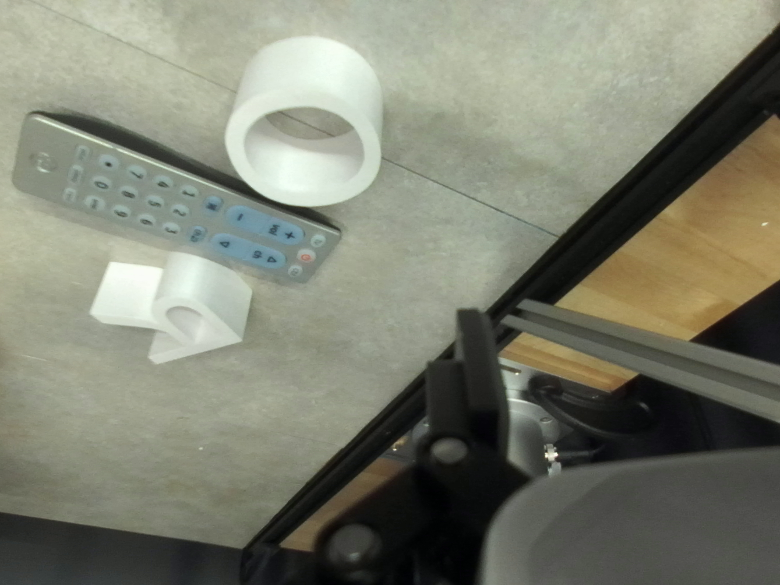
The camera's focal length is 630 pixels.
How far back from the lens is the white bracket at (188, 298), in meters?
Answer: 0.345 m
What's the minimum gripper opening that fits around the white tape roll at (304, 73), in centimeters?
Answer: 6.2 cm
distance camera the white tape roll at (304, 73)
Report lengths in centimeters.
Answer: 25.3 cm
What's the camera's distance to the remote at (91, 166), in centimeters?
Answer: 28.9 cm
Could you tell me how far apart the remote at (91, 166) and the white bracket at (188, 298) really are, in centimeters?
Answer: 8.3 cm
